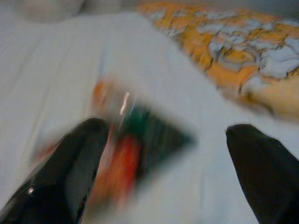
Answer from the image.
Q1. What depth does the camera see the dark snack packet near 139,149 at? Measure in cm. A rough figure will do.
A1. 29cm

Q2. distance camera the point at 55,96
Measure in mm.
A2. 400mm

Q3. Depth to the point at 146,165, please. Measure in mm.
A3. 271mm

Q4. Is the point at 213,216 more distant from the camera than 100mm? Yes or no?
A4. yes

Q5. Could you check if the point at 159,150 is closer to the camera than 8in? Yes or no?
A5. no

